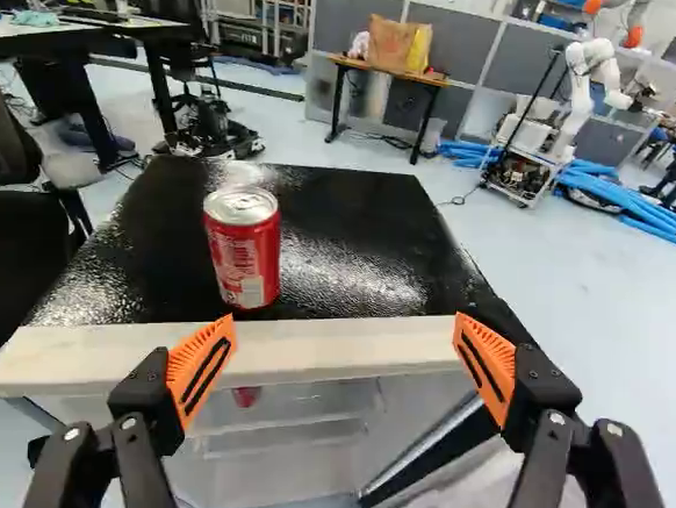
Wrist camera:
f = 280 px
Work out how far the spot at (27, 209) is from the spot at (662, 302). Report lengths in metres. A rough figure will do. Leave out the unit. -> 3.17
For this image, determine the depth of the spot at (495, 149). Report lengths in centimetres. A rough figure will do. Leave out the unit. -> 258
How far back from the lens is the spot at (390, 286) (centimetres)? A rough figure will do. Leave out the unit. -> 32
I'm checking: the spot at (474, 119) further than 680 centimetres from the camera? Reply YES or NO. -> NO
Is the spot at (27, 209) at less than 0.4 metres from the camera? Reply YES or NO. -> NO
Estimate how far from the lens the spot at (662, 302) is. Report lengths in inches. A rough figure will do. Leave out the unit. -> 68
